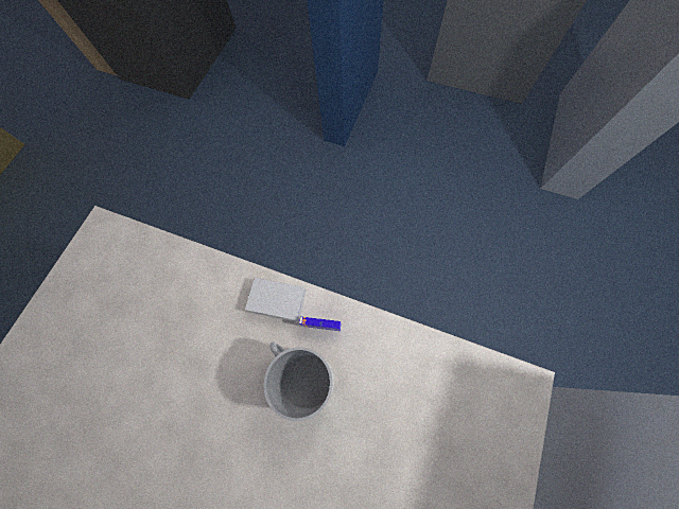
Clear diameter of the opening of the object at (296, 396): 9.0 cm
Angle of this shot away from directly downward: 20°
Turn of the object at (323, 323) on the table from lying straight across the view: 7°
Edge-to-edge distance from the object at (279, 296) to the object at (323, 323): 0.8 cm
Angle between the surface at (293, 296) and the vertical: 90°
